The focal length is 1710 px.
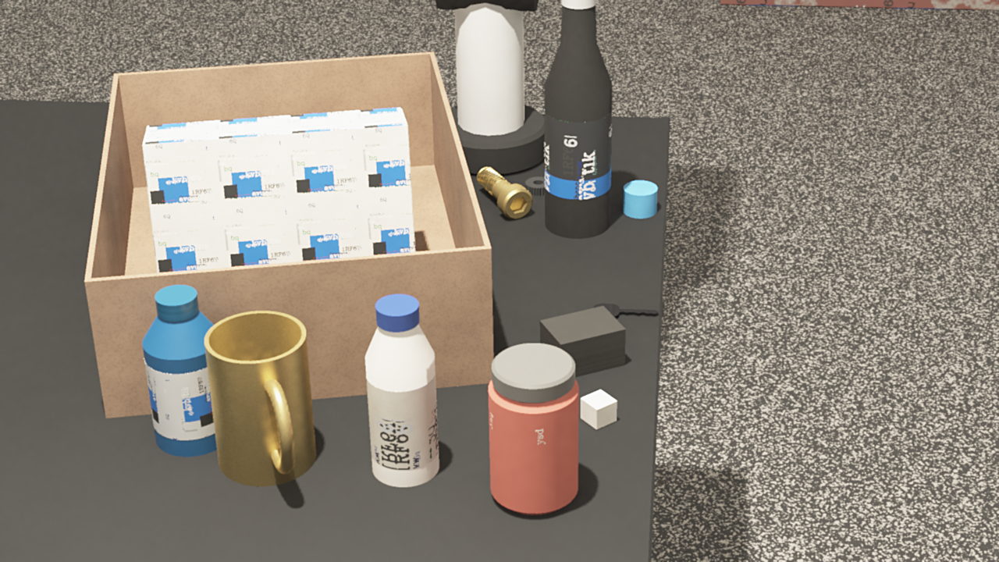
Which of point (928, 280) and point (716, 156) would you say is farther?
point (716, 156)

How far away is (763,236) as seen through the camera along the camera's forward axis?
9.903 ft

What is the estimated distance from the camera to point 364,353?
1310mm

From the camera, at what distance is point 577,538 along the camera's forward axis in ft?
3.831

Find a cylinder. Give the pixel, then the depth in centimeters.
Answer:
[640, 199], 157.0 centimeters

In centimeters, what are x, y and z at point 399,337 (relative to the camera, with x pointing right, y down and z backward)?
(-6.9, 3.9, -117.2)

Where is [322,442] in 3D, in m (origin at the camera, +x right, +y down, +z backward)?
(-0.132, 0.121, -1.272)

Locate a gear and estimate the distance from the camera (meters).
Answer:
[535,186], 1.623 meters

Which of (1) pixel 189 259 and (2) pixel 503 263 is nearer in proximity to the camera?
(1) pixel 189 259

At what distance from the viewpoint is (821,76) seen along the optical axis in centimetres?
364.9

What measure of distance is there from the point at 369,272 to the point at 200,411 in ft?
0.529

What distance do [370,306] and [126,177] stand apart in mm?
397

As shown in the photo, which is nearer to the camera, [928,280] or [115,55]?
[928,280]

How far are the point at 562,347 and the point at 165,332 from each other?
0.307m

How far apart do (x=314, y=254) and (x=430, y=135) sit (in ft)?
0.958

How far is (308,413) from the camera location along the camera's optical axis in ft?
4.021

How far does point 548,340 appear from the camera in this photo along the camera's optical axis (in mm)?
1348

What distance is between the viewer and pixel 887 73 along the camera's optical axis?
3655 mm

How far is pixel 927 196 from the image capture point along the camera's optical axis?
314.6 cm
